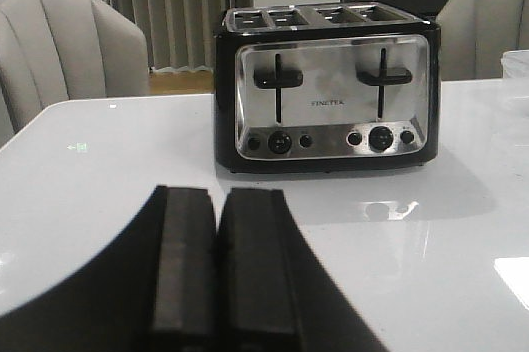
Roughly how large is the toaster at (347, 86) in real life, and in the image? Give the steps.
Actual size ≈ 24.8 cm
Endpoints: (215, 89), (438, 85)
Apparent size = √((438 − 215)² + (89 − 85)²) = 223 px
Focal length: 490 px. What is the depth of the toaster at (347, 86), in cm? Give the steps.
Depth = focal length × actual size ÷ apparent size = 490 × 24.8 ÷ 223 = 54.5 cm
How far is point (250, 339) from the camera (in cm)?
6.9
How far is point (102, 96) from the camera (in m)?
1.698
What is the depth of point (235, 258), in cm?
8.5
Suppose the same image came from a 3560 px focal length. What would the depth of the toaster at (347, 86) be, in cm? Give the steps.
Depth = focal length × actual size ÷ apparent size = 3560 × 24.8 ÷ 223 = 395.9 cm
